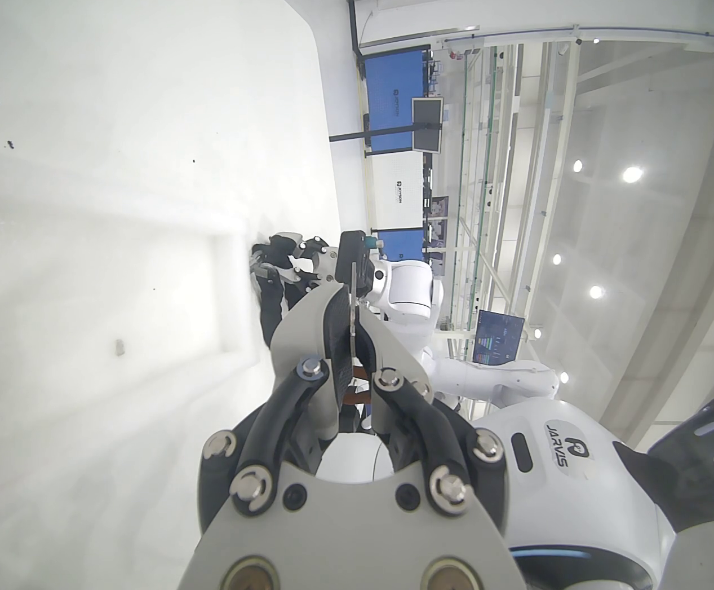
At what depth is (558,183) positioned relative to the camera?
4.26 meters

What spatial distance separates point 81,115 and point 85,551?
0.997 feet

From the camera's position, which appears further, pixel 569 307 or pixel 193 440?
pixel 569 307

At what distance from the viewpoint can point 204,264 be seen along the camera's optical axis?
0.867ft

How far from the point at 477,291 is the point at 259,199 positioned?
6057 millimetres

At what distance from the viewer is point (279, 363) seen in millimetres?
100

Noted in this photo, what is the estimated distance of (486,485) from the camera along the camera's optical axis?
62 mm

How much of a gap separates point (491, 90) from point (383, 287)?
5283 mm

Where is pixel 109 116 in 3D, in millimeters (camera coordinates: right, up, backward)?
(-186, 135, -185)

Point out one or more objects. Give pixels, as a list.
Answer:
- key (353, 305)

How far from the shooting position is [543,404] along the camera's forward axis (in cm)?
49.1

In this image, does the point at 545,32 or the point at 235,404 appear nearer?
the point at 235,404

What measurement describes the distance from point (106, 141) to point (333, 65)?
149.11 inches

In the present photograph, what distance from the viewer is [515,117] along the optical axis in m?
4.32

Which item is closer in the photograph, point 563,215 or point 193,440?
point 193,440

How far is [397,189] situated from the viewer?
13.372ft

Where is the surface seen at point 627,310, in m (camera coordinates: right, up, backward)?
(3.855, -0.212, -3.712)

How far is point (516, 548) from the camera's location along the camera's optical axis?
349 mm
